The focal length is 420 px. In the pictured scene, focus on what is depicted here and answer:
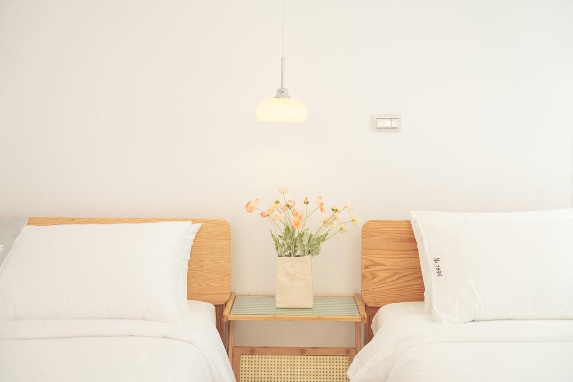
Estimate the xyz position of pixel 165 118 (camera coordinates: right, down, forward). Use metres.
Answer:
(-0.62, -0.37, 2.18)

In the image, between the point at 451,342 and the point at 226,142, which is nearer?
the point at 451,342

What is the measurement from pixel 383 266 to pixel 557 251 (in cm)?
72

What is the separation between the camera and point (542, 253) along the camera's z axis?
5.61 feet

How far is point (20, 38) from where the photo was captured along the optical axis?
7.14 feet

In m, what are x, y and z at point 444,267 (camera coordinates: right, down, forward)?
(0.65, 0.32, 1.76)

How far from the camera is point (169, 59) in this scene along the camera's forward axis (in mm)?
2172

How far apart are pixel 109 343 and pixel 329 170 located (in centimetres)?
127

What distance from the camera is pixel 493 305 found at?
165cm

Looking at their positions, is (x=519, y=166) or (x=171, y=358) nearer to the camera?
(x=171, y=358)

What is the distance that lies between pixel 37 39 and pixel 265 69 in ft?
3.87

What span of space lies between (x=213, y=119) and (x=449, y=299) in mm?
1383

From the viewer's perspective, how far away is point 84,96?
85.8 inches

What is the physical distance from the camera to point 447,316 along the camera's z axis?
5.44 ft

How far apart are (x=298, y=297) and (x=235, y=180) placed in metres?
0.67

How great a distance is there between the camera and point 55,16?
2.17 m

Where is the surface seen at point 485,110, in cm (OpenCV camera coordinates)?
(101, -41, 217)

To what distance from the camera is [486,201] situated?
2178mm

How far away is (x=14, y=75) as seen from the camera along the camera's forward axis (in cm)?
218

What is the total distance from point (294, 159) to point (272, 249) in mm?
476
